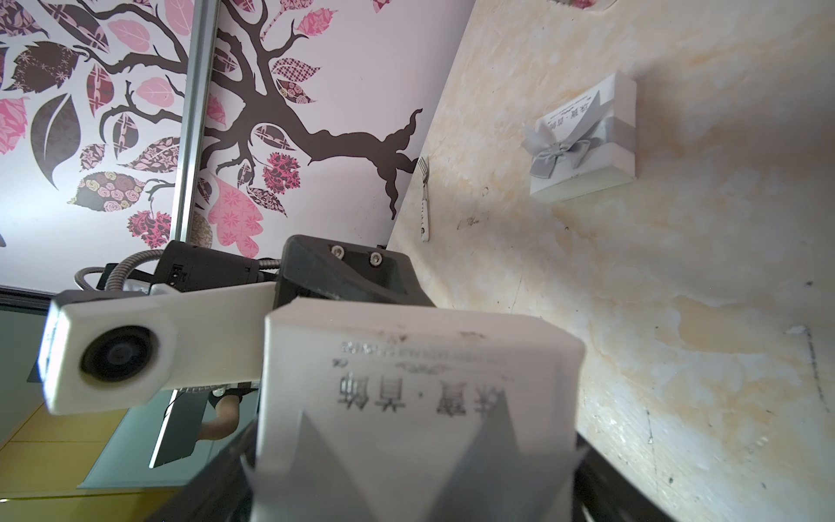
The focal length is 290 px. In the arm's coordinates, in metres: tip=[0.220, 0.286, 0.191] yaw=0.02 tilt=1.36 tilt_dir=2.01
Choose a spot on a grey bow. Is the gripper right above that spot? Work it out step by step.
Grey bow: at (582, 144)
Spot straight below the gripper: (699, 449)
Gap right in the image ~ 0.039 m, ignoring height (the point only appears left of the landing spot because of the viewpoint)
Gap up in the image ~ 0.176 m
Image right, in the arm's axes = (cos(yaw), sin(yaw)) = (cos(0.02), sin(0.02)) = (1.000, 0.020)
Image up, in the arm's axes = (-sin(yaw), cos(yaw)) = (-0.020, 1.000)
Move = gap right * image right + gap up * image up = 0.039 * (1.000, 0.020) + 0.176 * (-0.020, 1.000) = (0.035, 0.177) m
Goal = tip + move = (0.220, 0.286) + (0.035, 0.177) = (0.255, 0.463) m
Length of the move = sqrt(0.035**2 + 0.177**2) = 0.180 m
Lined up (within 0.02 m)? 0.180 >= 0.02, so no
